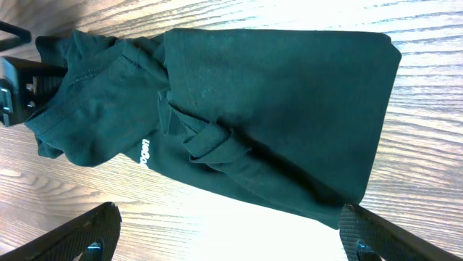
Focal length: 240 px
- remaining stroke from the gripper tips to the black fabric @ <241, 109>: 143 mm
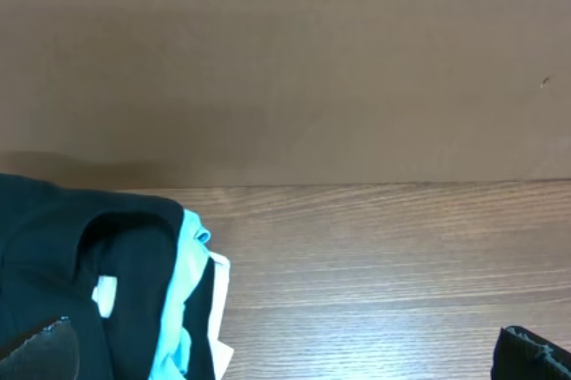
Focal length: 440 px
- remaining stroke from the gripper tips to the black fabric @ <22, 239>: 209 mm
